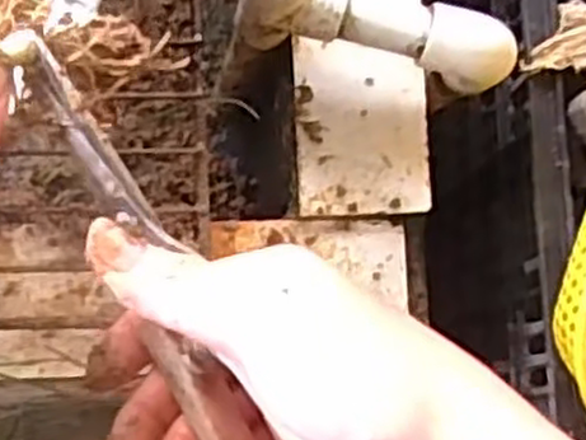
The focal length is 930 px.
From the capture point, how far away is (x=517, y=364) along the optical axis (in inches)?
22.23

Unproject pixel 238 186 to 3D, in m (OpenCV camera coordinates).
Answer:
(-0.039, -0.022, 0.634)

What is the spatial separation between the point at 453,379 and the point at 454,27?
27.7 cm

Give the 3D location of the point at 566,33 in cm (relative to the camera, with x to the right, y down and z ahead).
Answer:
(14.5, -9.9, 54.2)

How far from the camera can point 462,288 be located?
0.68m

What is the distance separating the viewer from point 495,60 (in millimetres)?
502

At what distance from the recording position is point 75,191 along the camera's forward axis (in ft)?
2.02

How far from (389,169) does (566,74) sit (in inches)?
4.27

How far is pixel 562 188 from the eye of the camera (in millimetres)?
527

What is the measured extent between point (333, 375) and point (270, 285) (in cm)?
3.0

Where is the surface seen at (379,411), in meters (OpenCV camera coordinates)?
(0.022, 0.051, 0.248)

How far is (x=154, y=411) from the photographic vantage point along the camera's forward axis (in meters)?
0.31

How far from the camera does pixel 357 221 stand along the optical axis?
511mm

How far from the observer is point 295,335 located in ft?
0.83

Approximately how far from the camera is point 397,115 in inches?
20.67
